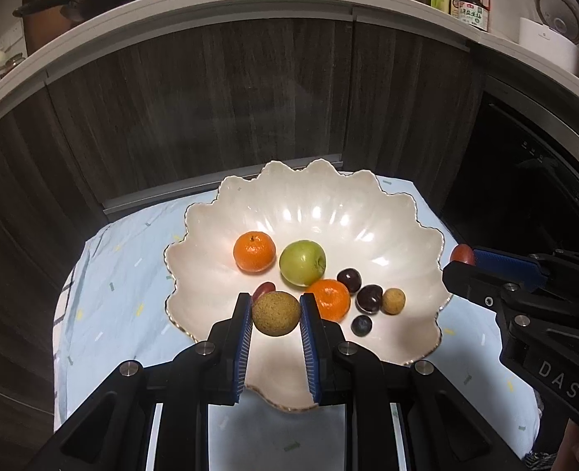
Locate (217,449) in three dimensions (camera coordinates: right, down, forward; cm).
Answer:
(-6.2, 19.4, 16.2)

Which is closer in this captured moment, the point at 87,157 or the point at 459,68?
the point at 87,157

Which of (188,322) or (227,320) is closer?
(227,320)

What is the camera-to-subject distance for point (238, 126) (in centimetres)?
46.2

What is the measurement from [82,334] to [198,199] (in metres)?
0.270

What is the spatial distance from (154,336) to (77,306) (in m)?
0.138

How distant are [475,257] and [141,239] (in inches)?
15.37

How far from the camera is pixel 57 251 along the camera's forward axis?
0.511 m

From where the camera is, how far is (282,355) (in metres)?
0.224

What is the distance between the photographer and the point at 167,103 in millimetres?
379

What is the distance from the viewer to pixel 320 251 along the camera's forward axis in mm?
262

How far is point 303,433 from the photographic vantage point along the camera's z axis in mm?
178

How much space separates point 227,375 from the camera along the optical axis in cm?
7.0

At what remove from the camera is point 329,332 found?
0.301ft

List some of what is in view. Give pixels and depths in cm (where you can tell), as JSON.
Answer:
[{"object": "blueberry", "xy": [361, 325], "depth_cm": 23.5}, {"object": "white scalloped bowl", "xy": [385, 219], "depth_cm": 30.3}, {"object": "round brown fruit", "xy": [275, 313], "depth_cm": 10.8}, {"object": "small tan fruit", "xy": [393, 300], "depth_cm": 23.8}, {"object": "dark appliance", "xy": [527, 203]}, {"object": "cloth-covered table", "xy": [113, 286], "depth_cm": 27.2}]

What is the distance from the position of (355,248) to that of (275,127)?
31.0cm

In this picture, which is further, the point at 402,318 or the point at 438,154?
the point at 438,154

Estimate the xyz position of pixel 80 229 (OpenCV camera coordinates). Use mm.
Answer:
(-543, -16, 497)
